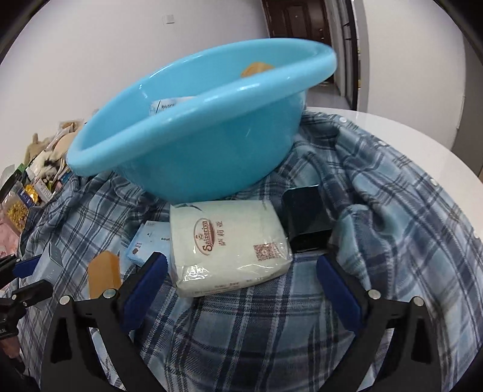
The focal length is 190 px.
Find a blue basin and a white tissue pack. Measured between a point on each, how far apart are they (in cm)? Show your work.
Blue basin: pixel (211, 144), depth ≈ 10.6 cm
White tissue pack: pixel (229, 241), depth ≈ 11.1 cm
Offset across the image ≈ 5.9 cm
Depth offset = 11.1 − 10.6 = 0.5 cm
Straight-line distance = √(offset across the image² + depth offset²) = √(5.9² + 0.5²) = 5.9 cm
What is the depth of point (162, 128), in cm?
6.8
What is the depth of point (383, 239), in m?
0.082
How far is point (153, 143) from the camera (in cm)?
7.0
